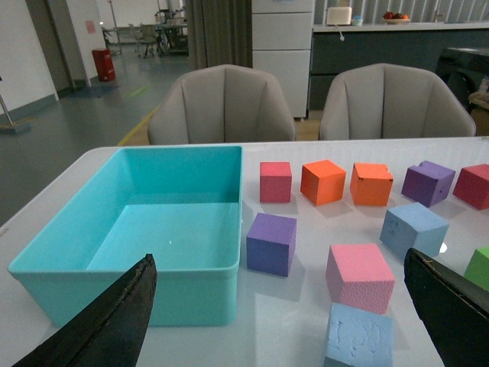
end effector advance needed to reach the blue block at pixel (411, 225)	25 centimeters
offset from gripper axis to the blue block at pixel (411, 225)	right 22 centimeters, down 18 centimeters
